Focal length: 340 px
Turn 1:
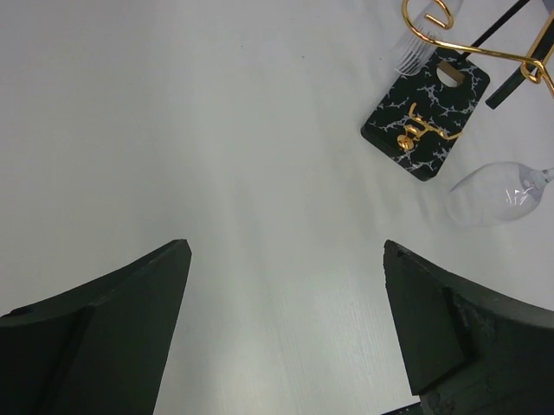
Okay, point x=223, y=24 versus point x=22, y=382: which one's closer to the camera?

Point x=22, y=382

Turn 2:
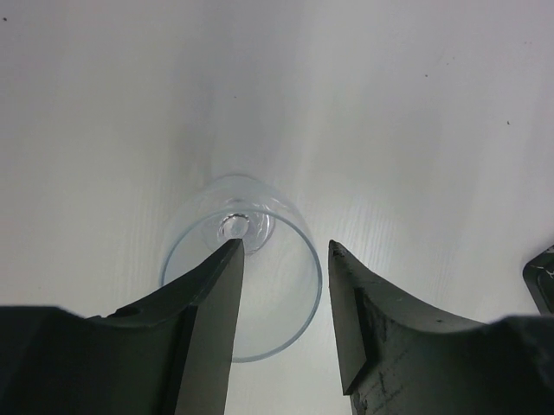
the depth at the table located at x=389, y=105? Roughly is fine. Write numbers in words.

Thirty-two centimetres

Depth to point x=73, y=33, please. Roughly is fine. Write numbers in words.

Twenty-eight centimetres

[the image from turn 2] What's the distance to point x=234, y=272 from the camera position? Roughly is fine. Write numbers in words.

Thirteen centimetres

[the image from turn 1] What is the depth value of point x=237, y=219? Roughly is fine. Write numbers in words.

Forty-seven centimetres

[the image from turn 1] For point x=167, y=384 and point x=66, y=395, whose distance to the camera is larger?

Point x=167, y=384

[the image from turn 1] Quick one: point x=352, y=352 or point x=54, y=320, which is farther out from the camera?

Point x=352, y=352

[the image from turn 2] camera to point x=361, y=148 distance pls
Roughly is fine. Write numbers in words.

Thirty-three centimetres

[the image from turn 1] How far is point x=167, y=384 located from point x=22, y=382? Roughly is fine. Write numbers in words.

Thirty-nine centimetres

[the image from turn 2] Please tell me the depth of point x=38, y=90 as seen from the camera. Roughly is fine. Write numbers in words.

Twenty-eight centimetres

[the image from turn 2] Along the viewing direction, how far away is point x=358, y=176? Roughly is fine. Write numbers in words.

Thirty-three centimetres

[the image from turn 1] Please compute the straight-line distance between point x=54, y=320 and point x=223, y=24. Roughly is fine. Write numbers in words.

Fifty-nine centimetres

